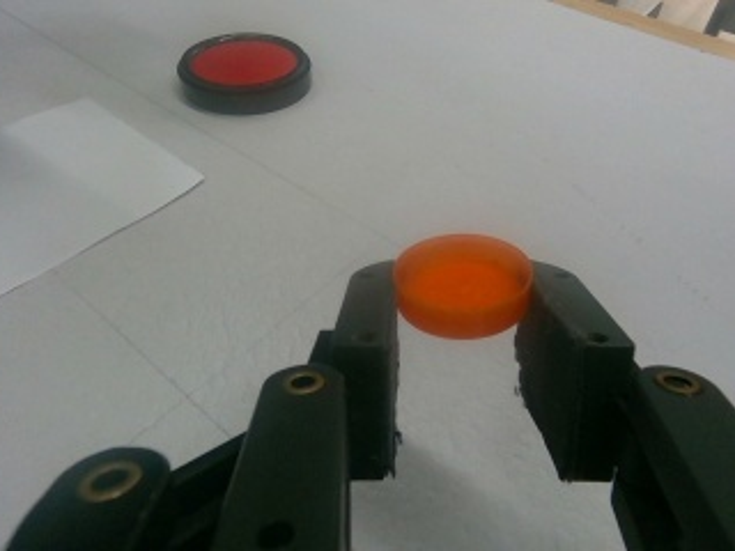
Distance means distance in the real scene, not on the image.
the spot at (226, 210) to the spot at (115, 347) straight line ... 0.071 m
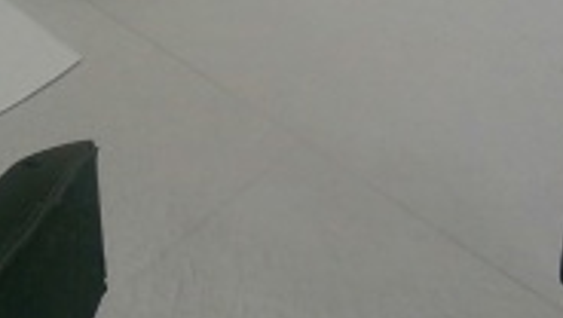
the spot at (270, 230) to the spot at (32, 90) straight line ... 0.097 m
